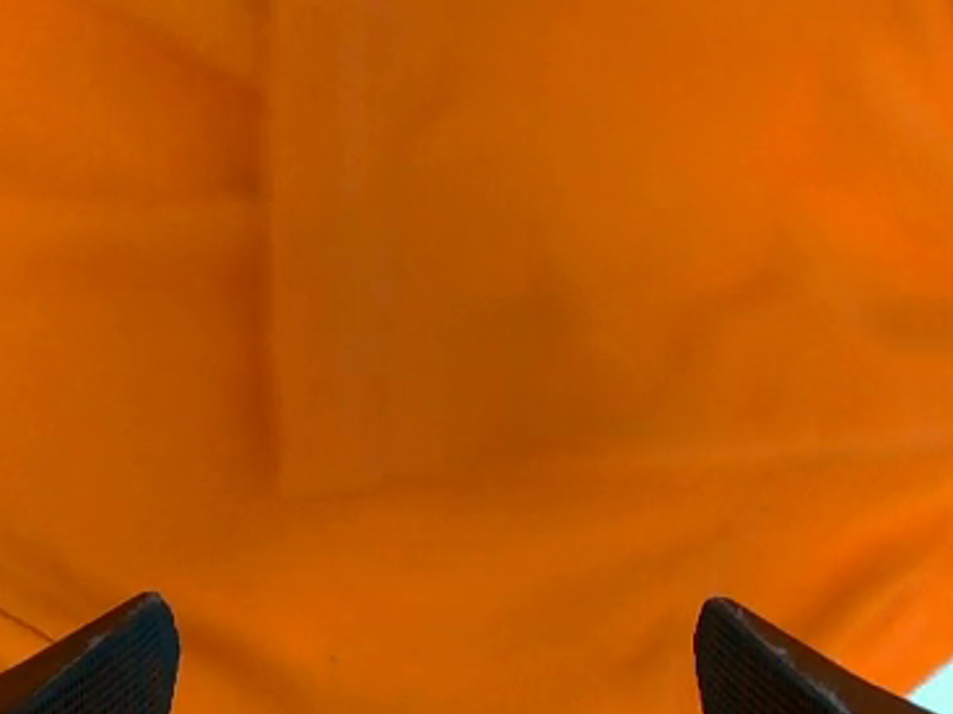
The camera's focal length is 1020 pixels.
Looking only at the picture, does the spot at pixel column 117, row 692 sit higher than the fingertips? No.
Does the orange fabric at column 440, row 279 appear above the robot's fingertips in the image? Yes.
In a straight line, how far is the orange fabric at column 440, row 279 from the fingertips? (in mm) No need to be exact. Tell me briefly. Distance from the fingertips to the orange fabric: 77 millimetres.
